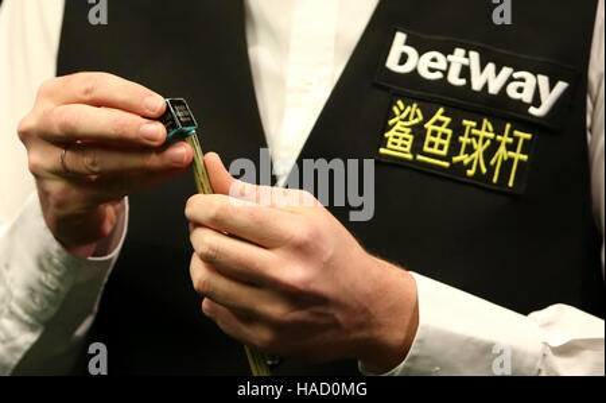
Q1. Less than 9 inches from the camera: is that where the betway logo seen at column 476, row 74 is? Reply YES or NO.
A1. NO

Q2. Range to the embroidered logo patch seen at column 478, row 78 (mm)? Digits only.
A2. 599

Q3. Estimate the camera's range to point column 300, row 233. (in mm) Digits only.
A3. 479

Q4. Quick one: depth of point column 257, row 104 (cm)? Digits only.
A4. 59.8

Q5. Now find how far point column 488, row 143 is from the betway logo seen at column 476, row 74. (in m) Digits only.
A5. 0.036

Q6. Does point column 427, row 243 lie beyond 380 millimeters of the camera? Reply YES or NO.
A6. YES

